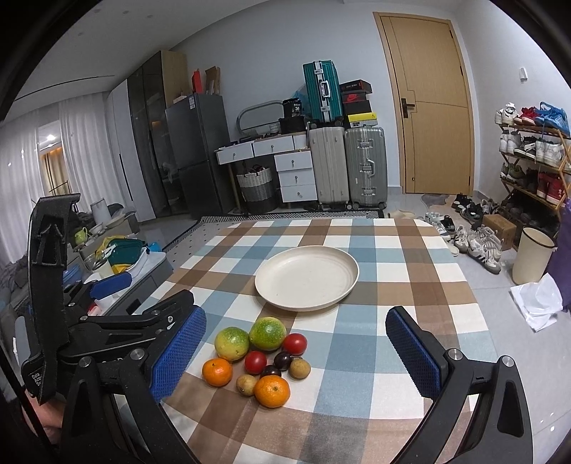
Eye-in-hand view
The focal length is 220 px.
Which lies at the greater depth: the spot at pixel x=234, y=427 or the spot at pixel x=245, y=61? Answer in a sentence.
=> Given the spot at pixel x=234, y=427 and the spot at pixel x=245, y=61, the farther one from the lens is the spot at pixel x=245, y=61.
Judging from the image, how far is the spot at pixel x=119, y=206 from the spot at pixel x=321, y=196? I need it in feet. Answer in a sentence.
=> The estimated distance from the spot at pixel x=321, y=196 to the spot at pixel x=119, y=206 is 6.7 feet.
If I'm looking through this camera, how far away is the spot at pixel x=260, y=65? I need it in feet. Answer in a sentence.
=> The estimated depth of the spot at pixel x=260, y=65 from the camera is 6.0 feet.
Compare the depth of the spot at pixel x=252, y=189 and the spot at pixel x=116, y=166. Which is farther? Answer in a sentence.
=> Of the spot at pixel x=252, y=189 and the spot at pixel x=116, y=166, the more remote from the camera is the spot at pixel x=116, y=166.
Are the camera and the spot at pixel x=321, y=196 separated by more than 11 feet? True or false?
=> false
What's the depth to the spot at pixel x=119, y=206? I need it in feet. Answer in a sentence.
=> Relative to the camera, the spot at pixel x=119, y=206 sits at a depth of 5.3 feet.
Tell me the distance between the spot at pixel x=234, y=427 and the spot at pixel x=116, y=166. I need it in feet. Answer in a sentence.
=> The 3D distance between the spot at pixel x=234, y=427 and the spot at pixel x=116, y=166 comes to 13.0 feet.
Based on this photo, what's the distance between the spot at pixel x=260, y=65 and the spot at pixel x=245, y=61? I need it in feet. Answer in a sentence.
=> The Euclidean distance from the spot at pixel x=260, y=65 to the spot at pixel x=245, y=61 measures 0.7 feet.
